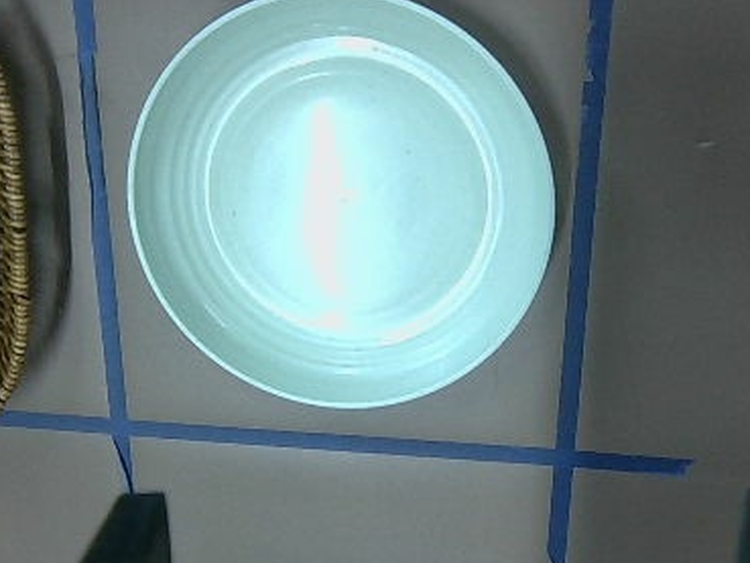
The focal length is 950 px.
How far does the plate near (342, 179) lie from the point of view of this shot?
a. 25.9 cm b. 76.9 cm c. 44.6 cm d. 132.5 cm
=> c
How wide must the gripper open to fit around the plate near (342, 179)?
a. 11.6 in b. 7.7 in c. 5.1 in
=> b
